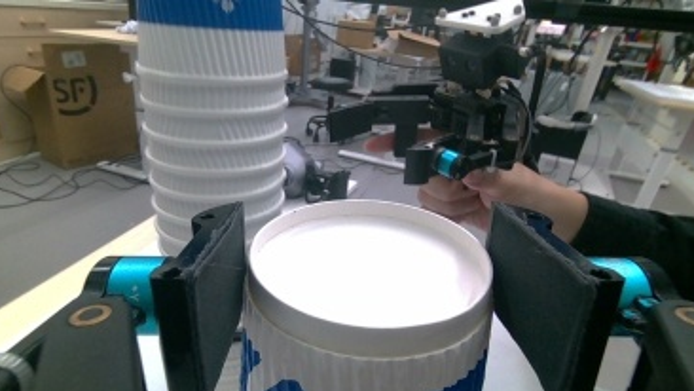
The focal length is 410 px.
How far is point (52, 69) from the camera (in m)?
2.132
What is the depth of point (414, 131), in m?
0.326
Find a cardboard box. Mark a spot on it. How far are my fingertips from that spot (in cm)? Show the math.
Where the fingertips would meet: pixel (364, 254), depth ≈ 11.4 cm
Cardboard box: pixel (76, 95), depth ≈ 226.6 cm
Ahead = object depth − fingertip depth = 226.6 − 11.4 = 215.2 cm
Right of the fingertips ≈ -141.4 cm
Down from the fingertips ≈ -73.8 cm
Straight-line distance = √(ahead² + right² + down²) = √(215.2² + (-141.4)² + (-73.8)²) = 267.9 cm
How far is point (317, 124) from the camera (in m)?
3.302
